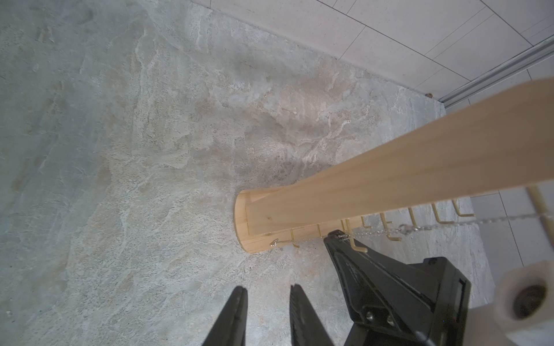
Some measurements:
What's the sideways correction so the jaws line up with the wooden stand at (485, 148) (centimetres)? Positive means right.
6.8
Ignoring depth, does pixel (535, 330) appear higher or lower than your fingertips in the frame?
lower
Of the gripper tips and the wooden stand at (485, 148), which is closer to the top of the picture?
the wooden stand at (485, 148)
